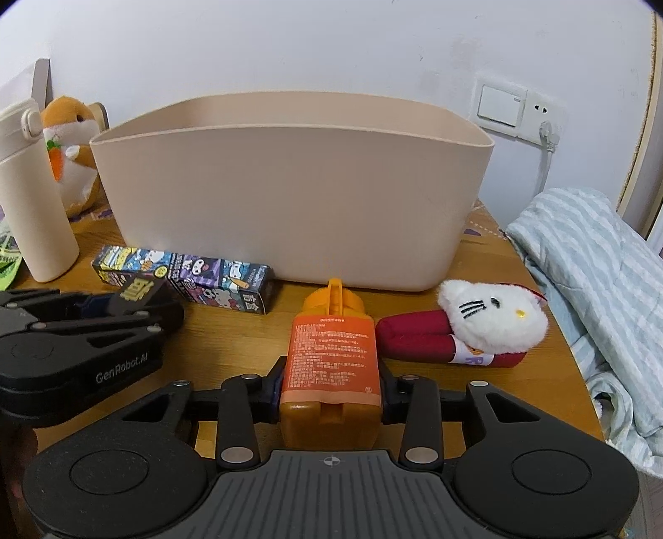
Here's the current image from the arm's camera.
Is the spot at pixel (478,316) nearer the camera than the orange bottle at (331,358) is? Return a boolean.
False

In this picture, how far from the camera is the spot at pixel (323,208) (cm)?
17.4 cm.

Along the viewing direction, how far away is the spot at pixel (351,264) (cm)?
20.3 cm.

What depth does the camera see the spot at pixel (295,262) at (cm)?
20.5 cm.

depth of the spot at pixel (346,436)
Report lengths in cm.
9.4 cm.

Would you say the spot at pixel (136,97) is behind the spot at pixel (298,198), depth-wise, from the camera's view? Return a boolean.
True

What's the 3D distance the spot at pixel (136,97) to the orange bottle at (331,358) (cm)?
55.3 cm.

